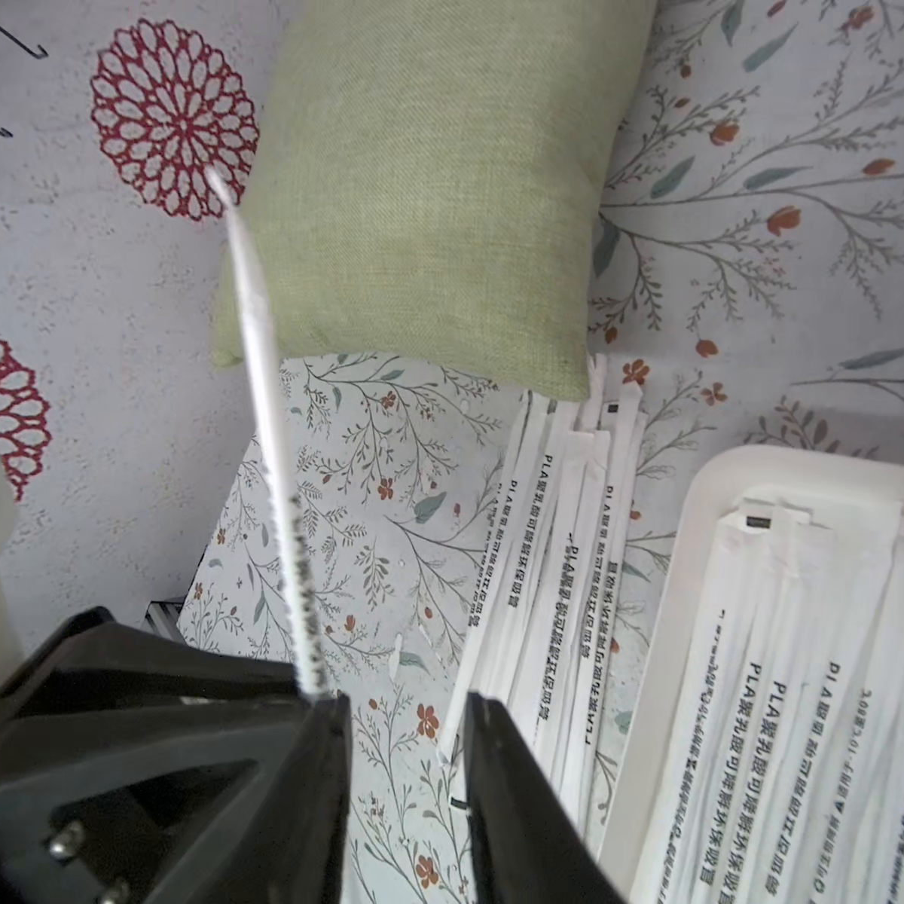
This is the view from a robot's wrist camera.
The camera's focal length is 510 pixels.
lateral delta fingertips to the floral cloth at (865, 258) right: 228 mm
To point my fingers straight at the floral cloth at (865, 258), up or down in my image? up
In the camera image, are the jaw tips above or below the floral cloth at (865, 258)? below
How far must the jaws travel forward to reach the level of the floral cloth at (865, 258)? 202 mm
